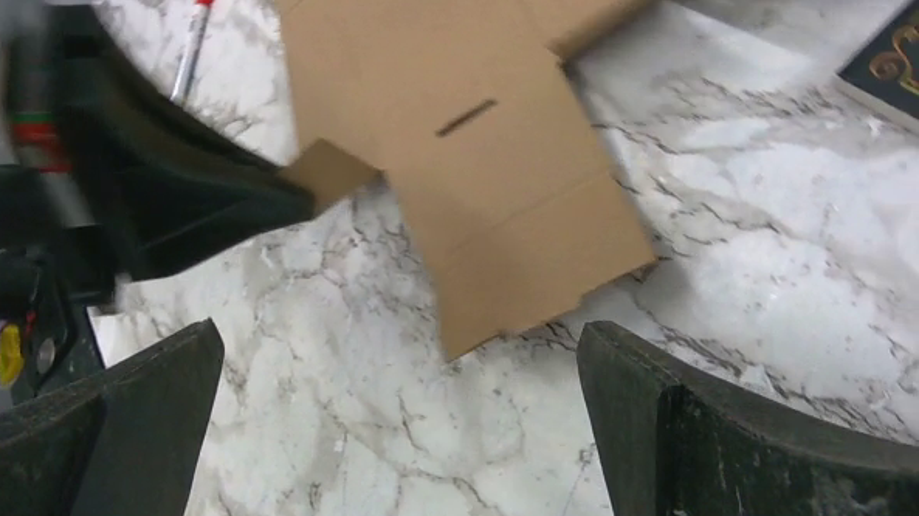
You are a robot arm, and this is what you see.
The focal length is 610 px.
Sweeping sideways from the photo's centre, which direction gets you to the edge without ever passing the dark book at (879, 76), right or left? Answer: Left
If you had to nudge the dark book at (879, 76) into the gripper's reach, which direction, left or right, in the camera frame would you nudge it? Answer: Left
